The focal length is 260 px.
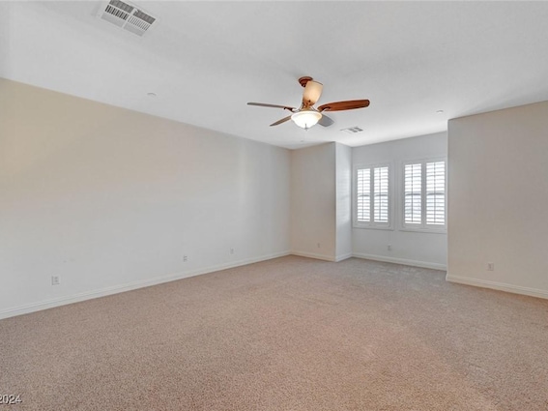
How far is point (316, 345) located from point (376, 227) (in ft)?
14.3

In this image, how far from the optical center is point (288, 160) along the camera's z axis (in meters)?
7.05

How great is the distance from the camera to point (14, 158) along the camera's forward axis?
322 cm

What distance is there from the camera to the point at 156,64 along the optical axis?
2.83 m

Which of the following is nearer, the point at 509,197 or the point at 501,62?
the point at 501,62

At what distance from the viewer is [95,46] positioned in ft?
8.34

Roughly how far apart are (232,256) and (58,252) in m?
2.99

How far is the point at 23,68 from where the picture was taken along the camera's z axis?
293cm

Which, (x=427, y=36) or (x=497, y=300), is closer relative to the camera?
(x=427, y=36)

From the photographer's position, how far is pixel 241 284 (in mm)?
4458

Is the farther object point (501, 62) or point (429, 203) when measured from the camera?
point (429, 203)

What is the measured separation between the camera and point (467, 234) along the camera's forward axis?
4413 millimetres

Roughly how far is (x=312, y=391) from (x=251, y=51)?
2.96 meters

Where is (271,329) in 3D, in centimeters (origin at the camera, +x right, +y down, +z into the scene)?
(-3, 136, 287)

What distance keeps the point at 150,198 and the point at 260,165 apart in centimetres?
271

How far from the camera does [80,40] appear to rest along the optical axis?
7.99 ft

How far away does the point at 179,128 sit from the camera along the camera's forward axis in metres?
4.81

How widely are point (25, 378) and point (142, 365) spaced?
2.78 feet

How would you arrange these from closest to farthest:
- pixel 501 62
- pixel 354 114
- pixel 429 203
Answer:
pixel 501 62, pixel 354 114, pixel 429 203

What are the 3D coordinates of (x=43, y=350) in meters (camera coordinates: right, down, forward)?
(-2.16, 1.36, 2.47)

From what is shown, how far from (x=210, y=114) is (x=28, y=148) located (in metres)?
2.41

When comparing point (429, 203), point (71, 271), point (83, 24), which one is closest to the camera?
point (83, 24)

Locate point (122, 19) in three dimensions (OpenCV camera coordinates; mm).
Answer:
(-1245, -1523, 2165)
